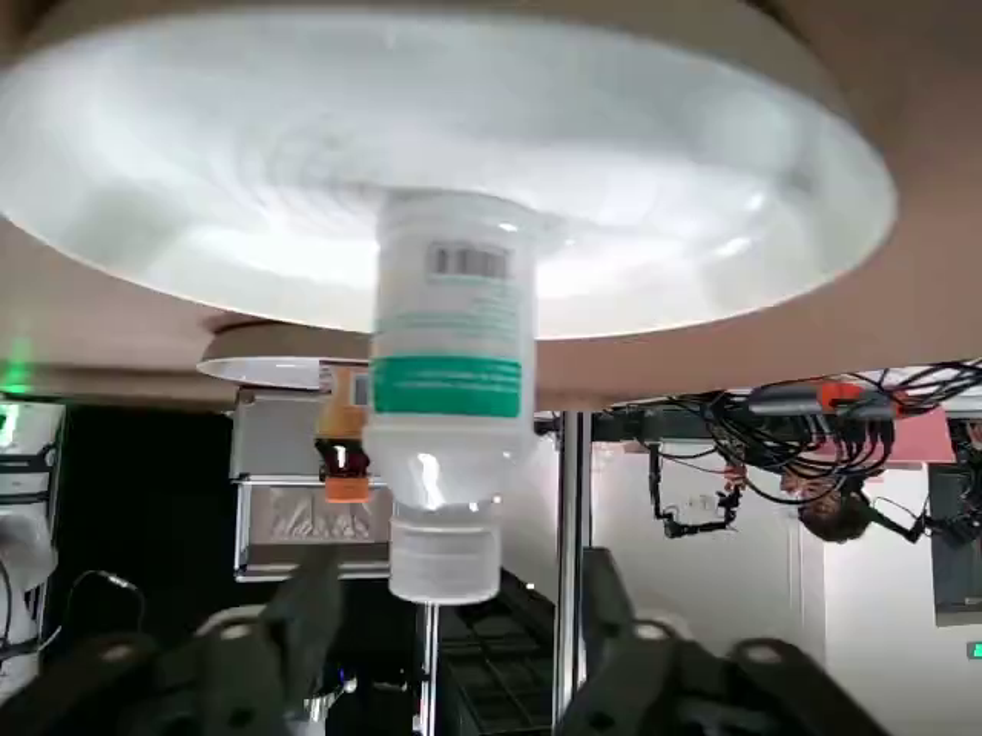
In the camera's frame, with x right, y forward, z up, what is the (x, y, z) position of the green label in millimeters?

(-19, 139, -2)

Compute the position of the white hydrogen peroxide bottle relative to the camera in millimeters. Axis convention: x right, y forward, z up.

(-10, 139, -13)

